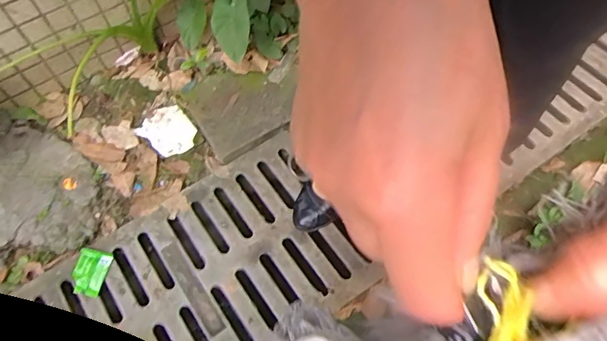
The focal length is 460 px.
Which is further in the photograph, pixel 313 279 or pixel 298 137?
pixel 313 279

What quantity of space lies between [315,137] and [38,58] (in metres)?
0.949

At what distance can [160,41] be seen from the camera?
103.0 centimetres

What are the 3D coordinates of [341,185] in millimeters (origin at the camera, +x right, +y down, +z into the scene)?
(11, 4, 135)

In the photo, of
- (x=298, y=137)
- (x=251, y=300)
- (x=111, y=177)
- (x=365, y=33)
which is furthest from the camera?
(x=111, y=177)

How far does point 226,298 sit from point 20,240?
42.0 cm

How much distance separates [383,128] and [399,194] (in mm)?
19

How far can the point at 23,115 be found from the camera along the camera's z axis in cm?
97.4

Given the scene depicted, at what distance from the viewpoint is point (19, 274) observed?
864 millimetres

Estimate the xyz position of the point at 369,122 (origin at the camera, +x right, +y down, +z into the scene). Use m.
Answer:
(0.018, -0.013, 0.128)

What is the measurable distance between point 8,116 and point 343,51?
3.407 ft

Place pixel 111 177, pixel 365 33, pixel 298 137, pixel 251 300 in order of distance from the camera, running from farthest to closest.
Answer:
pixel 111 177
pixel 251 300
pixel 298 137
pixel 365 33

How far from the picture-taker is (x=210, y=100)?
1012 mm

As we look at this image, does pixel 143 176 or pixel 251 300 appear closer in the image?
pixel 251 300

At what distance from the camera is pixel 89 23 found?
919 millimetres

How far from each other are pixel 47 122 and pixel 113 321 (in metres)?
0.458

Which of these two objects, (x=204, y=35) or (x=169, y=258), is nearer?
(x=169, y=258)

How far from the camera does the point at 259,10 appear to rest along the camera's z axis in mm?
1017

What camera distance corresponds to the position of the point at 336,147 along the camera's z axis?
0.447 ft

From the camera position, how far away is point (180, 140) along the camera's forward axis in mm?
981

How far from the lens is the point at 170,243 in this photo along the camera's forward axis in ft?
2.909

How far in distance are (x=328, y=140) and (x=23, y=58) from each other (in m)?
0.951

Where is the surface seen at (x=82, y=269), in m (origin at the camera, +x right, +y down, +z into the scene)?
(-0.411, 0.185, 0.857)
